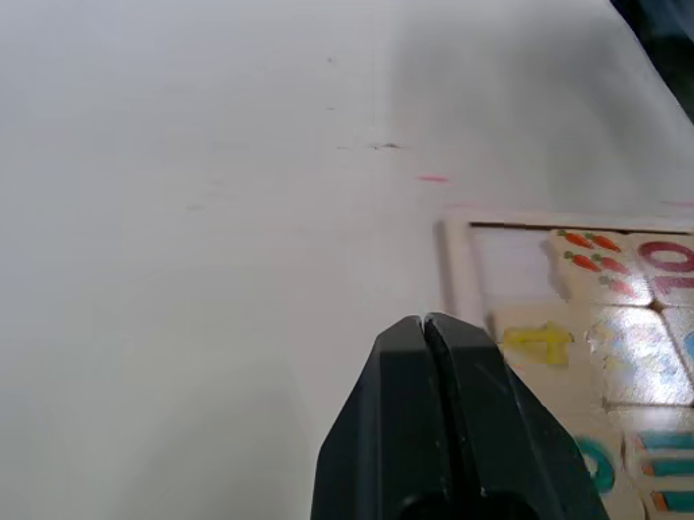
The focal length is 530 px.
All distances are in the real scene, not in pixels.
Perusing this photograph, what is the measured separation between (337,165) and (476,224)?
0.217 feet

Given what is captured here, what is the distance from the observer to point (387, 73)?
288 mm

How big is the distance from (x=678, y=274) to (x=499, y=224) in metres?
0.07

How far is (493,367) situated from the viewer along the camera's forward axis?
7.2 cm

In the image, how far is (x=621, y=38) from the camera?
1.193 ft

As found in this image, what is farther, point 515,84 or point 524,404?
point 515,84

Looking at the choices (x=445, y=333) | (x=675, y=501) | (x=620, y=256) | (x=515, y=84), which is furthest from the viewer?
(x=515, y=84)

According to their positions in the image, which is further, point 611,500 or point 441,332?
point 611,500

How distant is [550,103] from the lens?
27.1 cm

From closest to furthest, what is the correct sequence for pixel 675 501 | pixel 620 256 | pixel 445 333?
pixel 445 333, pixel 675 501, pixel 620 256

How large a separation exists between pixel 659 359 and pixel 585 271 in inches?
1.52

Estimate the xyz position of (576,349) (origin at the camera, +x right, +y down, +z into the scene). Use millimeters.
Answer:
(69, 27, 155)

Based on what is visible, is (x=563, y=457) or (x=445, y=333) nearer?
(x=563, y=457)

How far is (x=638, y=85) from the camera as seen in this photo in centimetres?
29.0

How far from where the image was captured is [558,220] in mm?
203

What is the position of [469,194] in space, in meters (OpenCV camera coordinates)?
(0.051, -0.027, 0.218)

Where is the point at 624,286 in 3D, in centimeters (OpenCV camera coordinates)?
(9.4, 0.9, 17.4)

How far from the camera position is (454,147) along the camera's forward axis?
24.1 centimetres

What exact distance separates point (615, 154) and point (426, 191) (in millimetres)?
98

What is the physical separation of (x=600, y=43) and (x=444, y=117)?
6.39 inches

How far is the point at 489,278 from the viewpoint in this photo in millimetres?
181

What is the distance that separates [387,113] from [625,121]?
0.398 feet

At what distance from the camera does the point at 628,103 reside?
0.28 metres
